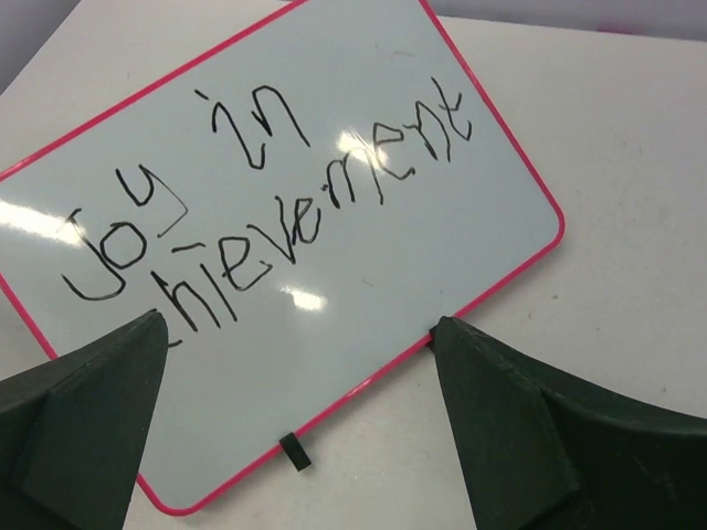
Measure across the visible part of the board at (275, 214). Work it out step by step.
Actual size ≈ 36.5 cm
Edges: (117, 327), (473, 75)
Size in pixels = √((473 - 117)² + (327 - 75)²) = 436 px
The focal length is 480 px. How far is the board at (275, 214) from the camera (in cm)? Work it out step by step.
Depth = focal length · actual size / size in pixels = 480 · 36.5 / 436 = 40.2 cm
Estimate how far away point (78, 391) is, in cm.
9.1
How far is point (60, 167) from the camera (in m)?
0.367
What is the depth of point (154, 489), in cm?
36.8
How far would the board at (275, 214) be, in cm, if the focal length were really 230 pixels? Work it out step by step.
Depth = focal length · actual size / size in pixels = 230 · 36.5 / 436 = 19.3 cm
